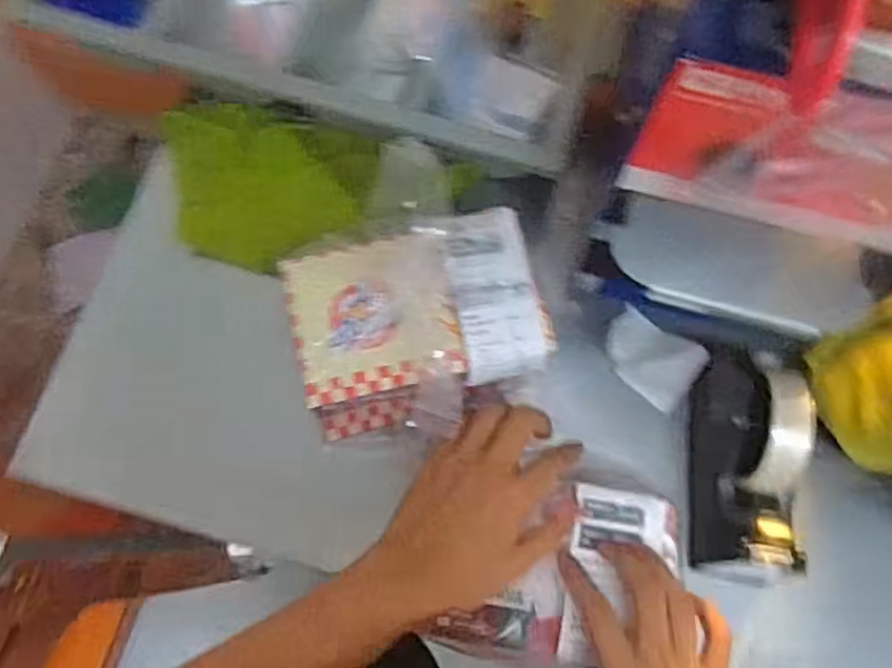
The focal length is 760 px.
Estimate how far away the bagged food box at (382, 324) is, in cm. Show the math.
Edge pixels: (351, 240), (392, 431)
Real size ≈ 14.0 cm
Apparent size = sqrt((392 - 351)^2 + (431 - 240)^2) = 195 px
Distance = focal length * real size / apparent size = 760 * 14.0 / 195 = 54.6 cm
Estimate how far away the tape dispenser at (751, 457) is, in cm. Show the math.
Edge pixels: (739, 348), (733, 563)
Real size ≈ 15.7 cm
Apparent size = sqrt((739 - 733)^2 + (563 - 348)^2) = 215 px
Distance = focal length * real size / apparent size = 760 * 15.7 / 215 = 55.5 cm
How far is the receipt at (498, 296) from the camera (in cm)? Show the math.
Edge pixels: (481, 211), (514, 378)
Real size ≈ 12.1 cm
Apparent size = sqrt((514 - 481)^2 + (378 - 211)^2) = 170 px
Distance = focal length * real size / apparent size = 760 * 12.1 / 170 = 54.1 cm
